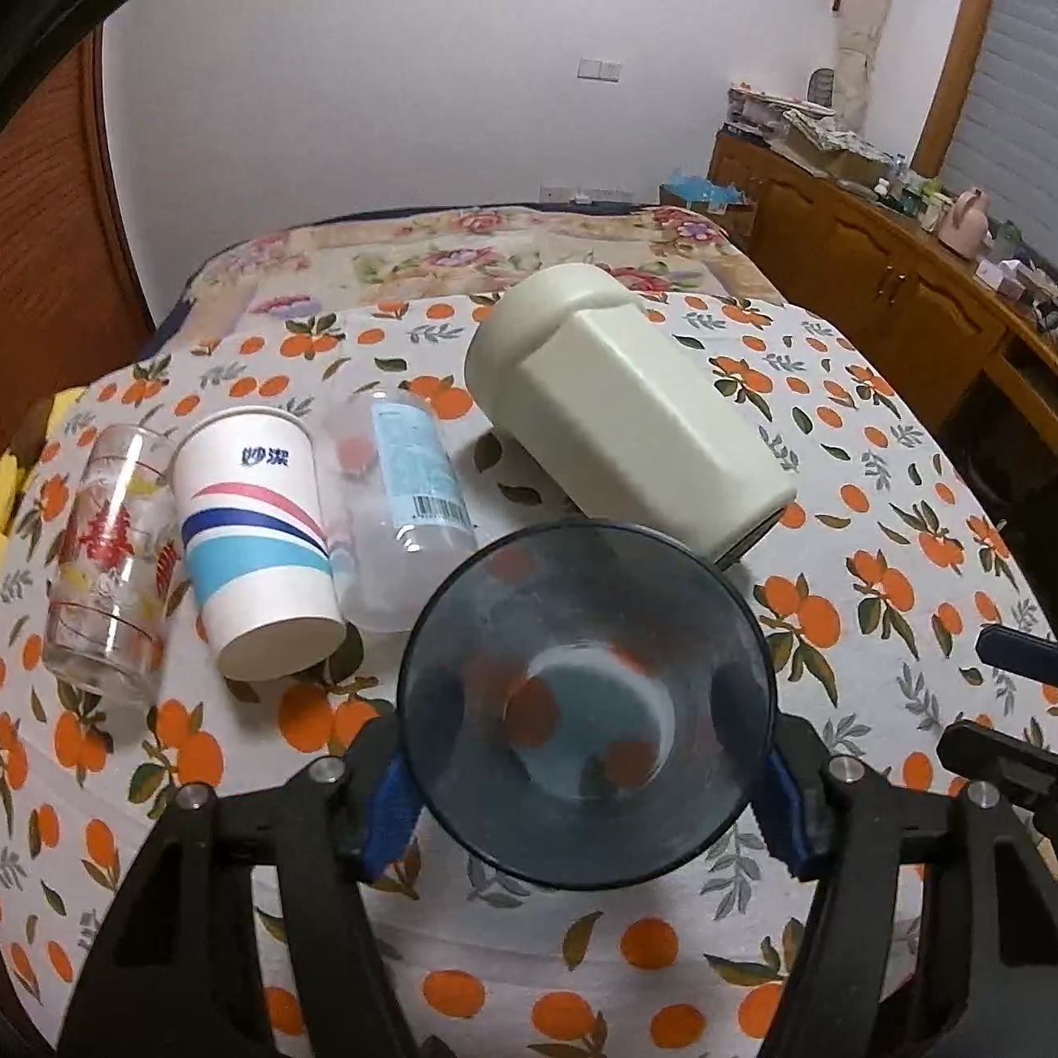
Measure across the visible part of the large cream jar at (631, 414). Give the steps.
True size: about 7.4 cm
Edge pixels: (558, 486), (689, 358)
Size in pixels = sqrt((689 - 558)^2 + (486 - 358)^2) = 183 px
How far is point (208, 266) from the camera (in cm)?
81.9
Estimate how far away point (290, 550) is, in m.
0.144
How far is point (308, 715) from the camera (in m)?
0.158
